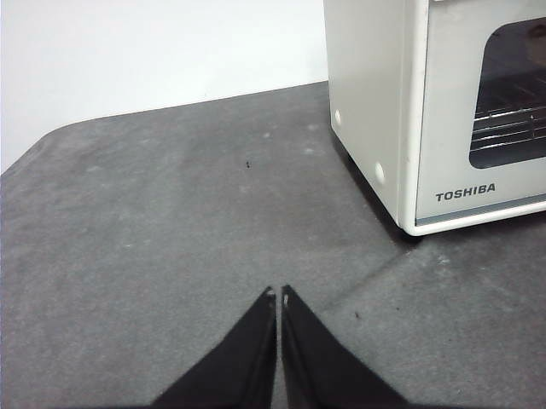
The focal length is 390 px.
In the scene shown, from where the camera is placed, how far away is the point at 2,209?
0.456m

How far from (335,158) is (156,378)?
0.301 m

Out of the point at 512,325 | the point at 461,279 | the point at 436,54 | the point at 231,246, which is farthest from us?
the point at 231,246

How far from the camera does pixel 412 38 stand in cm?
20.1

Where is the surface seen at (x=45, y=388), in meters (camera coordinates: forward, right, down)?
(0.242, -0.146, 0.115)

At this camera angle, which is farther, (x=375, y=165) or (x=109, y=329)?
(x=375, y=165)

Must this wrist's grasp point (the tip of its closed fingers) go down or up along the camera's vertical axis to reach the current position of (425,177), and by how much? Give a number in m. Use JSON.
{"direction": "up", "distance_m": 0.045}

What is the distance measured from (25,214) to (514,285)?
478 mm

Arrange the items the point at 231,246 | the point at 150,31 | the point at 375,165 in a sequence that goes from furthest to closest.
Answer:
the point at 150,31 > the point at 231,246 > the point at 375,165

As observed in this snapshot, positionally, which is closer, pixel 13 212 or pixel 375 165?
pixel 375 165

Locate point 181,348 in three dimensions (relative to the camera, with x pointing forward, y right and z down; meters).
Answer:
(0.254, -0.064, 0.093)

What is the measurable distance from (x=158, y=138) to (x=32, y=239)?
0.243m

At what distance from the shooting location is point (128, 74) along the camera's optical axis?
2.173 feet

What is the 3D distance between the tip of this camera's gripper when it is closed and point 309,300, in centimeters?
14.7

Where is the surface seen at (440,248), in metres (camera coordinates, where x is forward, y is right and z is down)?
(0.299, 0.124, 0.033)

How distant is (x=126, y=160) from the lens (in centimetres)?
52.6

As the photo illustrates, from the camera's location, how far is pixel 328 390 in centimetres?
6.8

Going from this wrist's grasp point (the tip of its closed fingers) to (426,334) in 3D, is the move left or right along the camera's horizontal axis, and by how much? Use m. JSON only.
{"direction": "right", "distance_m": 0.089}

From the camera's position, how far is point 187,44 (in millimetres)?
646

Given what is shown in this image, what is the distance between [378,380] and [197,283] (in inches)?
9.76

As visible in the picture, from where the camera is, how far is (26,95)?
0.662 metres

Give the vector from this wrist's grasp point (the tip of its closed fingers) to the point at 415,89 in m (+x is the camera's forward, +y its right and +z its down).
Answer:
(0.082, 0.075, -0.091)

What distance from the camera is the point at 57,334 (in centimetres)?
27.9

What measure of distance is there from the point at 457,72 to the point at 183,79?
0.554 metres

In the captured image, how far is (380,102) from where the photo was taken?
26.6 cm

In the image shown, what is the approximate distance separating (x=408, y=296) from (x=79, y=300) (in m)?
0.248

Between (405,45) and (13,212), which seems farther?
(13,212)
